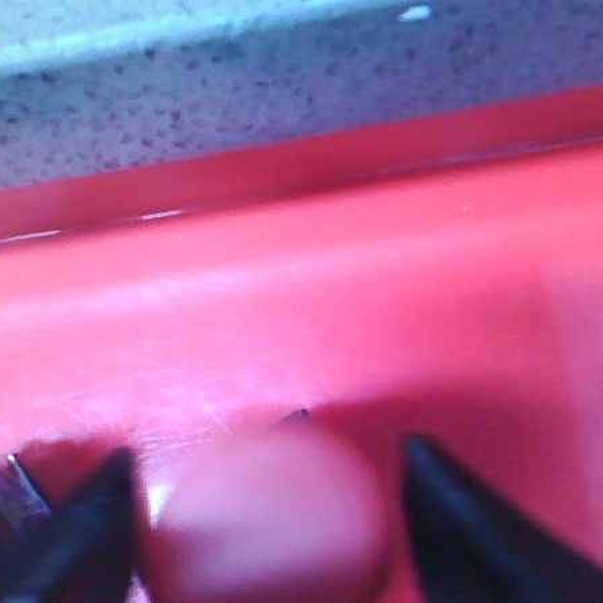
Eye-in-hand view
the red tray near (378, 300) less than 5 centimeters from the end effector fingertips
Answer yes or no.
no
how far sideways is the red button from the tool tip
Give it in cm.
0.2 centimeters to the left
